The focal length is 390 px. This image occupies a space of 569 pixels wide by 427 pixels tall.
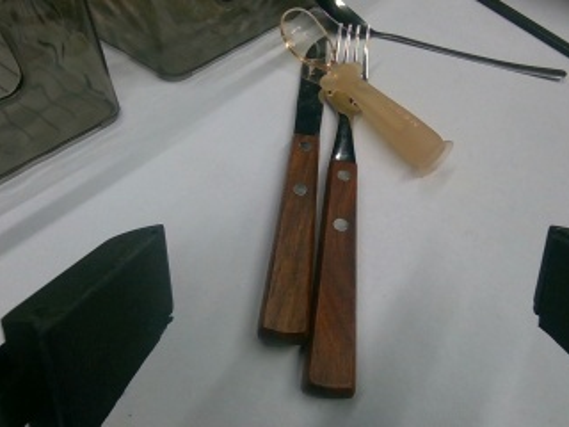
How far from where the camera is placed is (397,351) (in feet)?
0.432

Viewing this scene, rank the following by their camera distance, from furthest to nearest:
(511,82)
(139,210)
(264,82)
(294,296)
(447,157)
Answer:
(511,82)
(264,82)
(447,157)
(139,210)
(294,296)

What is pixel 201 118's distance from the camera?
19.8 centimetres

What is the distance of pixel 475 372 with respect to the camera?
0.128m

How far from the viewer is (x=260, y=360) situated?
0.128 m

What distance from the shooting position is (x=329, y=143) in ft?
0.632

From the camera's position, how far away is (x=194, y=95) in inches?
8.20

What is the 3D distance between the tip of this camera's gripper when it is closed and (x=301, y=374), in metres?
0.049

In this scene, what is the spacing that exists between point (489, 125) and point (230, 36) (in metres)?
0.158

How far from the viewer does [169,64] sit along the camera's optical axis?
0.206 metres

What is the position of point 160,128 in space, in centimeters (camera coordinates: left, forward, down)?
(5.9, 19.1, -4.1)

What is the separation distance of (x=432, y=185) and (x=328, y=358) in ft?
0.339

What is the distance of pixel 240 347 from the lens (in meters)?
0.130

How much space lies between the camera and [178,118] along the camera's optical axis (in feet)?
0.645

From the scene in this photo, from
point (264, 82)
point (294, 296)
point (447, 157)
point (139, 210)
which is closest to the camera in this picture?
point (294, 296)

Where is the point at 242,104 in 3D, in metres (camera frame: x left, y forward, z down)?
(0.022, 0.207, -0.058)

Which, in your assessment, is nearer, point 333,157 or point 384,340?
point 384,340

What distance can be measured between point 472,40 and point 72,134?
0.268 m

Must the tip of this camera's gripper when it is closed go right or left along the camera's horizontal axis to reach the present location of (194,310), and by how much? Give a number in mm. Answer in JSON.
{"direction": "left", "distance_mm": 50}

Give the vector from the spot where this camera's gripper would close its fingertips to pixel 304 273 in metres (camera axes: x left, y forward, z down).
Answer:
(0.012, 0.022, 0.013)

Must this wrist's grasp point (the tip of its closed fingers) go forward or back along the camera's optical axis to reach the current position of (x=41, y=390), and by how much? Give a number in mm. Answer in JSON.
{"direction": "back", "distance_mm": 55}

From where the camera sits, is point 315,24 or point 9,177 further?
point 315,24

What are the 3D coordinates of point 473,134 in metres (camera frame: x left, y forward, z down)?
(-0.106, 0.207, -0.044)

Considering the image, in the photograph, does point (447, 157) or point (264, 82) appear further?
point (264, 82)

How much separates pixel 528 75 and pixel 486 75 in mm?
33

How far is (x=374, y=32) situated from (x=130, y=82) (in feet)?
0.539

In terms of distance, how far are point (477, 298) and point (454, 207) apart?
46 millimetres
